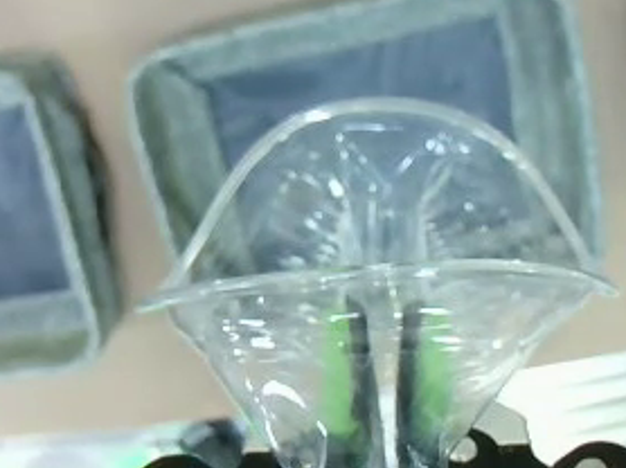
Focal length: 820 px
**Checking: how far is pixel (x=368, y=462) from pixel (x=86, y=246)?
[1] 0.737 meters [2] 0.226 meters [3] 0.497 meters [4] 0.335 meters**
[3] 0.497 meters

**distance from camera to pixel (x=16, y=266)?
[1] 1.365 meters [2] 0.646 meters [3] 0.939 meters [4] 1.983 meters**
[2] 0.646 meters

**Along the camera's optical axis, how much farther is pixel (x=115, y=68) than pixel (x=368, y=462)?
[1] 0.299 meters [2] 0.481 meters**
[2] 0.481 meters

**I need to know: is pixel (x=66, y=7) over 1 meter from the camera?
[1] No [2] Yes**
[1] No

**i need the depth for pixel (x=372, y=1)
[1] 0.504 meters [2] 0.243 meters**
[1] 0.504 meters

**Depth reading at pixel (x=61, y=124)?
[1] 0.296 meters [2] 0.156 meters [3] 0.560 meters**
[3] 0.560 meters

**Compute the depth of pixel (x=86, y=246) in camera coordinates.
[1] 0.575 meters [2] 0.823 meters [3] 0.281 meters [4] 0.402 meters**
[1] 0.575 meters

